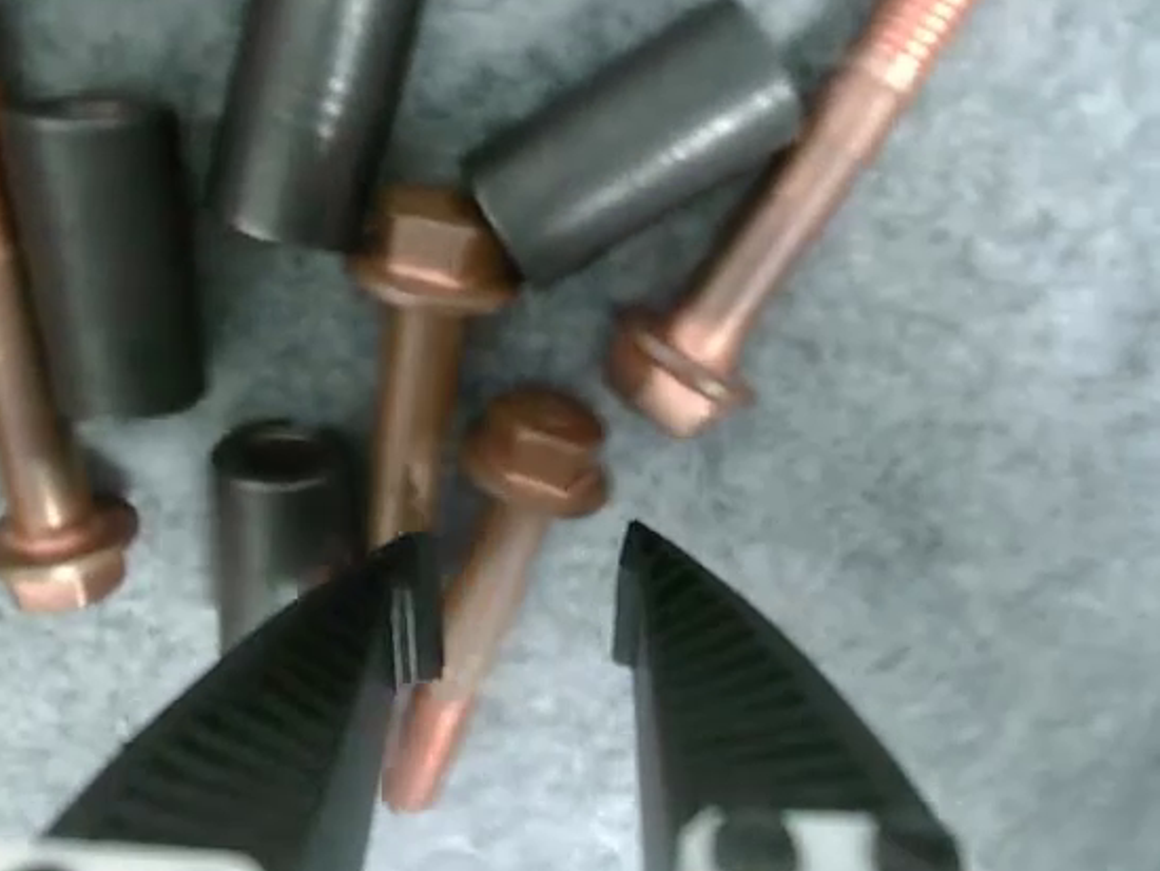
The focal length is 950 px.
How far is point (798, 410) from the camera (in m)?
0.13
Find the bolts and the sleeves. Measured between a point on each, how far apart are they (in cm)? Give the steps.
Bolts: at (427, 342), depth ≈ 11.3 cm
Sleeves: at (327, 68), depth ≈ 9.7 cm
Gap in the image plane ≈ 2.8 cm
Depth gap = 11.3 - 9.7 = 1.6 cm
Total distance = √(gap in the image plane² + depth gap²) = √(2.8² + 1.6²) = 3.2 cm
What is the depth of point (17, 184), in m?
0.10
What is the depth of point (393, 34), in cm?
9.8
